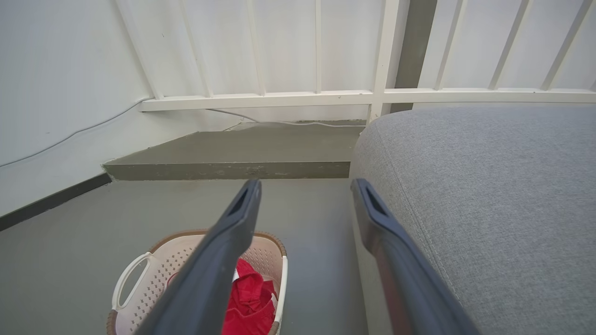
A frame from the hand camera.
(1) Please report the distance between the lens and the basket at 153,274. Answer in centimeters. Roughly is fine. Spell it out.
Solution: forty-five centimetres
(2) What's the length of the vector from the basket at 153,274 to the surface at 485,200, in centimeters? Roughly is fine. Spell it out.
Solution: fifty-six centimetres
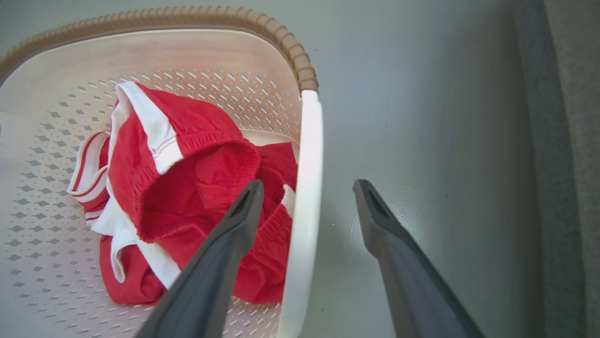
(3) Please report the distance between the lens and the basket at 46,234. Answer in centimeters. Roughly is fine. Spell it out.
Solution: twenty centimetres
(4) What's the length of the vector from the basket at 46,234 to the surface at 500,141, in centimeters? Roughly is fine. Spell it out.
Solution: forty-one centimetres
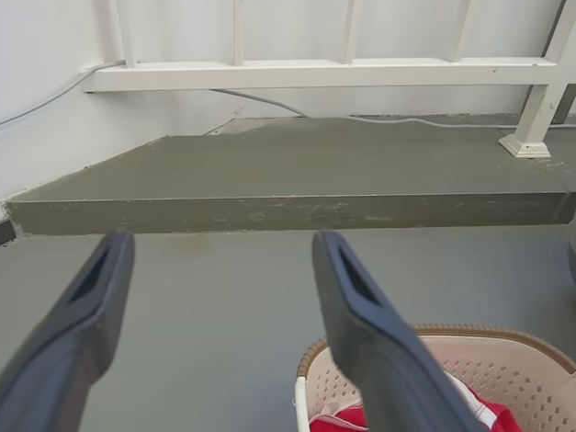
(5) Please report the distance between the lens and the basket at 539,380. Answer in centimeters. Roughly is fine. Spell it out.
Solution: fifty centimetres
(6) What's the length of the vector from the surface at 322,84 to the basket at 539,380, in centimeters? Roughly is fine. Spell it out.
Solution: fifty-five centimetres
